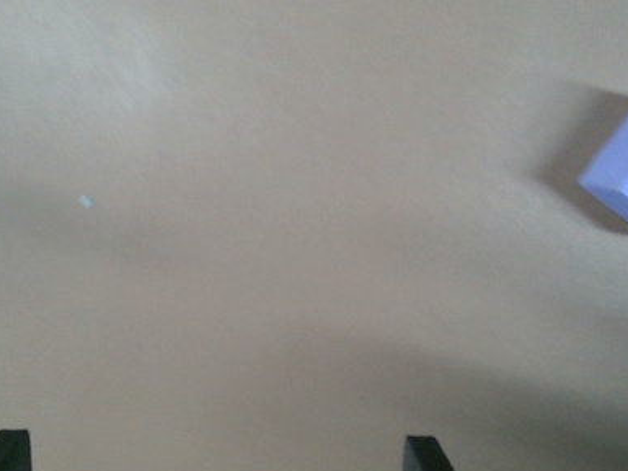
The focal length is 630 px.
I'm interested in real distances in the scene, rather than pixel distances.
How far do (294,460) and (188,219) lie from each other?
17.4 centimetres

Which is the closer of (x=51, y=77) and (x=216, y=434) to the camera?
(x=51, y=77)

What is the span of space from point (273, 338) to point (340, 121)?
0.471 feet

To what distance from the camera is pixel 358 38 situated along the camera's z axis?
0.38 metres

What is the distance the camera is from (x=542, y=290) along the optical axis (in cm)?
40.2

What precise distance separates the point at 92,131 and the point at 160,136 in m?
0.04

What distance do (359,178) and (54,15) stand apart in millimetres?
216

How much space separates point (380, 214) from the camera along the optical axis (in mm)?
396

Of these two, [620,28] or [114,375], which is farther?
[114,375]

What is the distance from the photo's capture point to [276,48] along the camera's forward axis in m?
0.38

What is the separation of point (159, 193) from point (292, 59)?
11.8 cm

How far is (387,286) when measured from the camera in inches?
15.86

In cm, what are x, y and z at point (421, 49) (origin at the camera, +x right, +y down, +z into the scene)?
(6.4, -11.1, 38.2)

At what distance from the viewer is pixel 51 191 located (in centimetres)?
39.6

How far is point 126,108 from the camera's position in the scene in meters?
0.39

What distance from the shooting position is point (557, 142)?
389mm

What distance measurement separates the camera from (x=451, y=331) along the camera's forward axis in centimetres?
40.7

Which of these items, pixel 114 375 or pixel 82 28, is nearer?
pixel 82 28

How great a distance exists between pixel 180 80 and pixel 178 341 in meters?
0.17

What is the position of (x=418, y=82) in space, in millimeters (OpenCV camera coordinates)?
(62, -92, 385)

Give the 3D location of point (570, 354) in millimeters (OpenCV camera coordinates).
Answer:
(158, 74, 408)
